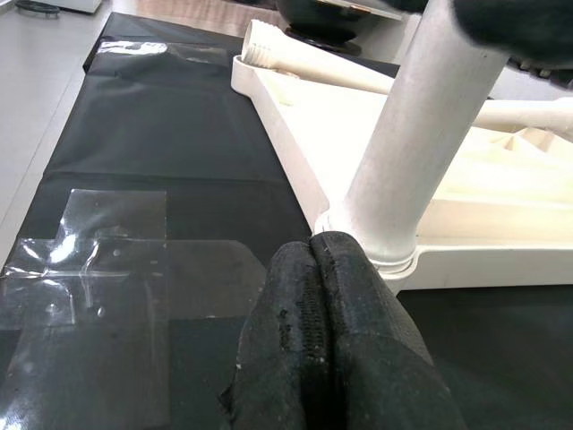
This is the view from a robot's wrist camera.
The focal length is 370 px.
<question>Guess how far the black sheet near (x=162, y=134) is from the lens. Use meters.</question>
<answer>Approximately 0.326 m.</answer>
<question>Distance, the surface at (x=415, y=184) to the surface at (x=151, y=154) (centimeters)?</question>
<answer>Roughly 21.8 cm.</answer>
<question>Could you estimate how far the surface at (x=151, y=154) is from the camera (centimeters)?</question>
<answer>29.6 cm, roughly.</answer>
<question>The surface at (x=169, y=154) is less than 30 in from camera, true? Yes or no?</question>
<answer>yes</answer>
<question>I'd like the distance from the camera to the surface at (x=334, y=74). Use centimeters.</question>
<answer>Depth: 39.0 cm.</answer>
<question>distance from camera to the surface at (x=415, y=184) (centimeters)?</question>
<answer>Around 16.6 cm.</answer>
